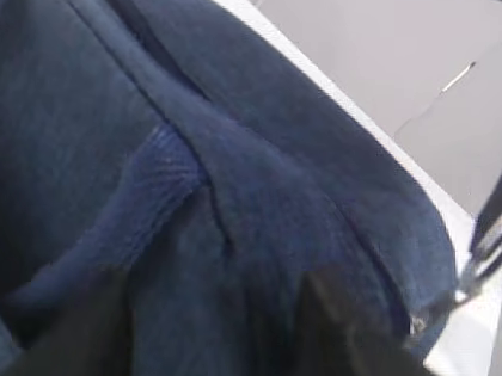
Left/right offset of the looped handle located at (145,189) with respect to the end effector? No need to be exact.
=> Left 15 mm.
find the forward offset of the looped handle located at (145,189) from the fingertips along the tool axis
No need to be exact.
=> 17 mm.
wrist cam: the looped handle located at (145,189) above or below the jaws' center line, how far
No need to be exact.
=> Up 20 mm.
